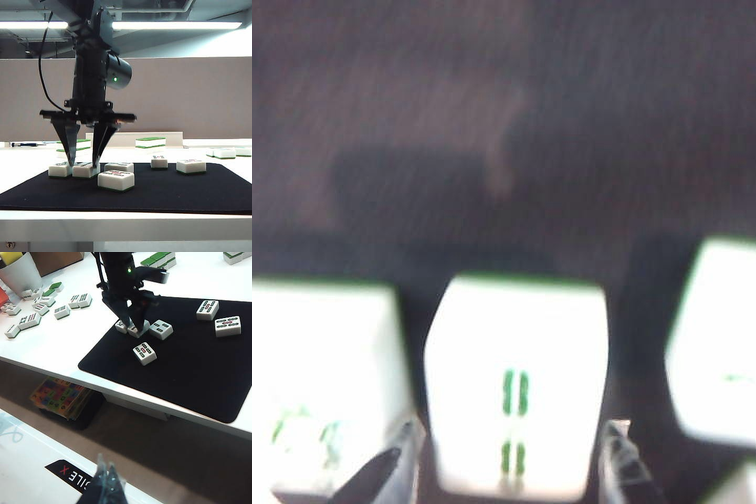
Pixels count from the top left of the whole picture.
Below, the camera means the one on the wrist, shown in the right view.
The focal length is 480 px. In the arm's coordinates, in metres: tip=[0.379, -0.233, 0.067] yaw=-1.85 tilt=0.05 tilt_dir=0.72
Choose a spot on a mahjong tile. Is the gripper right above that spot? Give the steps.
Mahjong tile: at (516, 384)
Spot straight below the gripper: (508, 438)
Gap right in the image ≈ 0.002 m
Gap up in the image ≈ 0.015 m
Image right, in the arm's axes = (cos(yaw), sin(yaw)) = (cos(-1.85), sin(-1.85)) = (-0.276, -0.961)
Image up, in the arm's axes = (-sin(yaw), cos(yaw)) = (0.961, -0.276)
Move = gap right × image right + gap up × image up = 0.002 × (-0.276, -0.961) + 0.015 × (0.961, -0.276) = (0.014, -0.006) m
New position = tip + move = (0.379, -0.233) + (0.014, -0.006) = (0.393, -0.239) m
Length of the move = √(0.014² + (-0.006)²) = 0.015 m
Lined up (within 0.02 m)? 0.015 < 0.02, so yes
